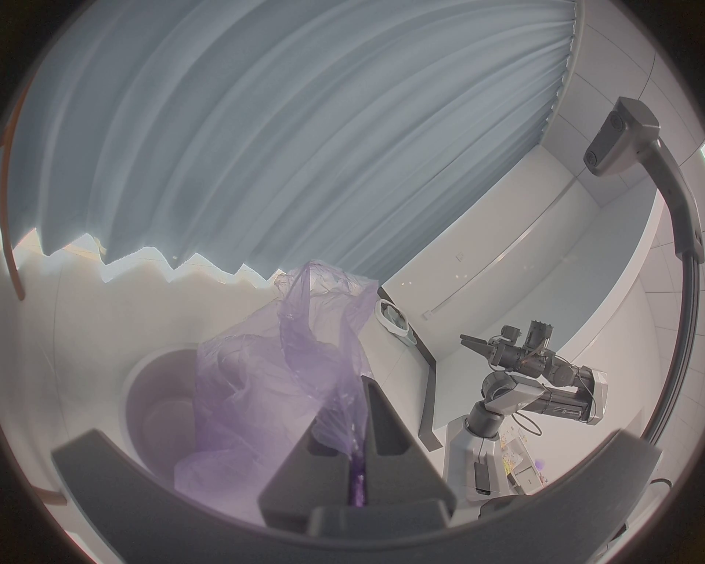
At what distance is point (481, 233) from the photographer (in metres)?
1.647

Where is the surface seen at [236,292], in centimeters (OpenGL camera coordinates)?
(-45.9, -3.7, -68.0)

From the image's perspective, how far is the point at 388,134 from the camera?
564 millimetres

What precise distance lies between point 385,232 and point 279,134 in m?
0.799

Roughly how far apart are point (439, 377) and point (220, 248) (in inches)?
68.40

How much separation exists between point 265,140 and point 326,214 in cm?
33.6

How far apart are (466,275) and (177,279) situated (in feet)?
6.925

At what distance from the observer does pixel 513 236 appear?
1525 mm

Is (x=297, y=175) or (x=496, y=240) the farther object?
(x=496, y=240)

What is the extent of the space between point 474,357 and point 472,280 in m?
0.761

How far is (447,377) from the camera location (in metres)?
1.335

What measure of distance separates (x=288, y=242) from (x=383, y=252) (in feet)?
2.638

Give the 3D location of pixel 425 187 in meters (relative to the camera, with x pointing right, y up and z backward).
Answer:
(0.402, 0.527, -0.945)

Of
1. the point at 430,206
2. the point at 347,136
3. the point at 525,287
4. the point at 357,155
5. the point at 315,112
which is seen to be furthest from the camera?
the point at 525,287

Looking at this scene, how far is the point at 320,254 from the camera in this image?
91.7cm

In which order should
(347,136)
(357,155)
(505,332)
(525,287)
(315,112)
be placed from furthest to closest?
1. (525,287)
2. (357,155)
3. (347,136)
4. (315,112)
5. (505,332)

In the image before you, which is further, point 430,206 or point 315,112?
point 430,206

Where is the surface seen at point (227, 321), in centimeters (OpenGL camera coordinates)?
(-42.3, -12.9, -56.8)

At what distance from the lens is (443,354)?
5.861ft

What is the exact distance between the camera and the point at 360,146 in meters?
0.576

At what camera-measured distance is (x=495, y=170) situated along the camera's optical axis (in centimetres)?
126.3

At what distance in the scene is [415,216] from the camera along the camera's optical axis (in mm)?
1130

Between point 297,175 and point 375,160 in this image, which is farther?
point 375,160
